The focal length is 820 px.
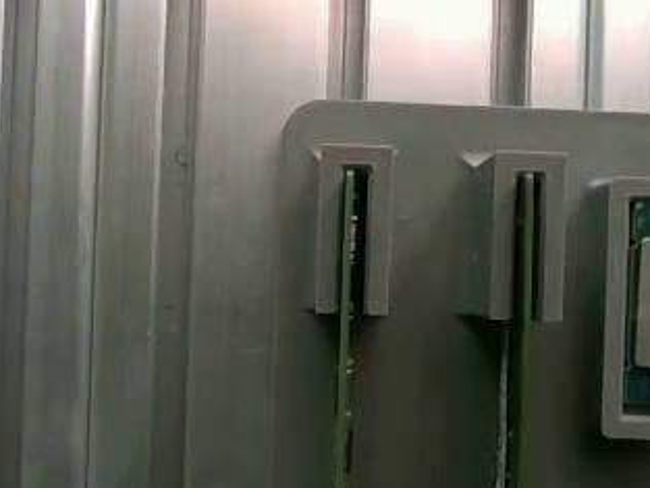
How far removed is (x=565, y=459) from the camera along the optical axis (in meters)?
0.190

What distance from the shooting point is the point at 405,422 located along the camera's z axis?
19.1 centimetres

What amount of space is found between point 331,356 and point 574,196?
0.225 feet

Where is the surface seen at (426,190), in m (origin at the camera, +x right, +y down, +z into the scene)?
(0.024, -0.013, 0.195)

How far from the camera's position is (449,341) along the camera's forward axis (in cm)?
19.2

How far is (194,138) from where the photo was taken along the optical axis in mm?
201

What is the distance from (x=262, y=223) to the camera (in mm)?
198

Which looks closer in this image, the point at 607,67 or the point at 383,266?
the point at 383,266

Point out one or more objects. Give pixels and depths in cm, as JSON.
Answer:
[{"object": "ram", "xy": [343, 389], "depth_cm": 17.2}]

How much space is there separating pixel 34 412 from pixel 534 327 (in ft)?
0.399

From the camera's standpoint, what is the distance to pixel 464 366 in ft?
0.629

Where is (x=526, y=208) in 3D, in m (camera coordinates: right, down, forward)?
(0.040, -0.007, 0.165)

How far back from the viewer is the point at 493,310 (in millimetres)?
170

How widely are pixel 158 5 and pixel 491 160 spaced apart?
90mm

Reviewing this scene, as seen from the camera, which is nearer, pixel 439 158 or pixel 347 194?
pixel 347 194

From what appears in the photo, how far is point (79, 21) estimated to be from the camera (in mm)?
201
